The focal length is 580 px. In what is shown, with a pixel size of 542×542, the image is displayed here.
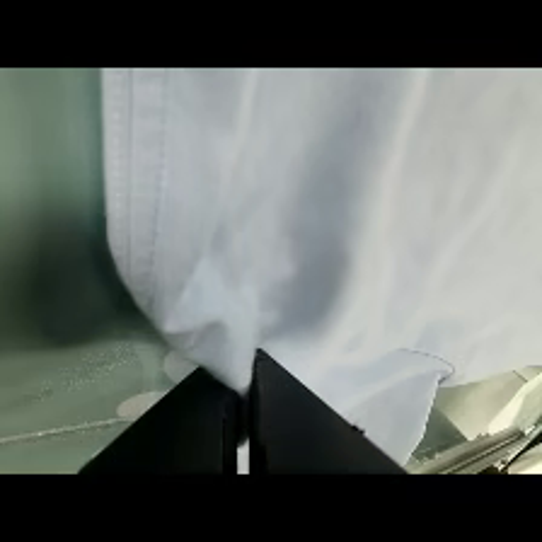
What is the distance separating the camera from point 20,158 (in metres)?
0.098

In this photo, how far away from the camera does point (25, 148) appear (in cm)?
9.8
